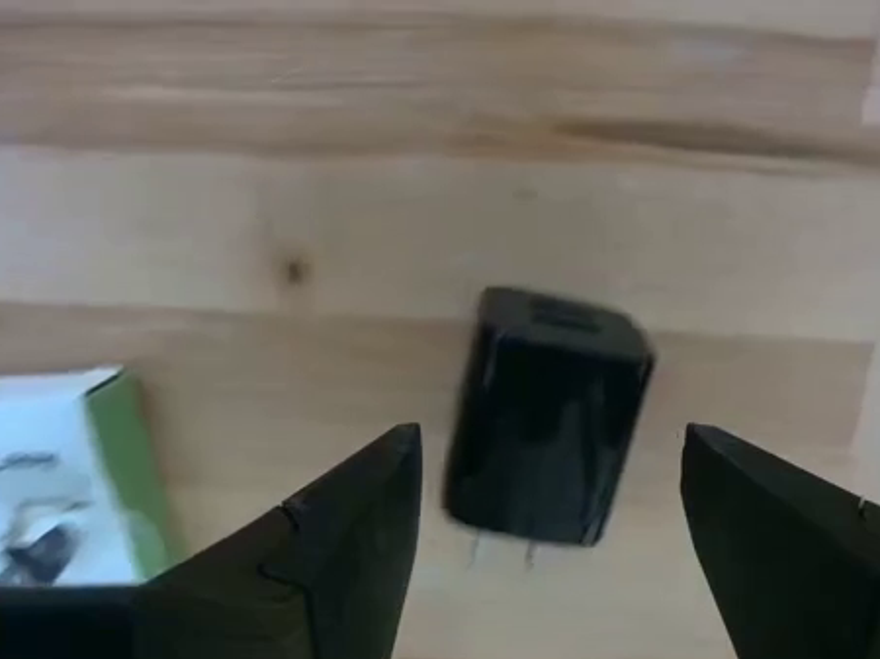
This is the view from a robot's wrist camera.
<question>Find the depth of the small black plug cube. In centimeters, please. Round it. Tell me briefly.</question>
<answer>Maybe 12 centimeters.</answer>
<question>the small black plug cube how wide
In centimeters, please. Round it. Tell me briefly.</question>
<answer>About 3 centimeters across.</answer>
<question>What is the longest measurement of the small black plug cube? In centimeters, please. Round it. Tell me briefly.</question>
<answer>About 5 centimeters.</answer>
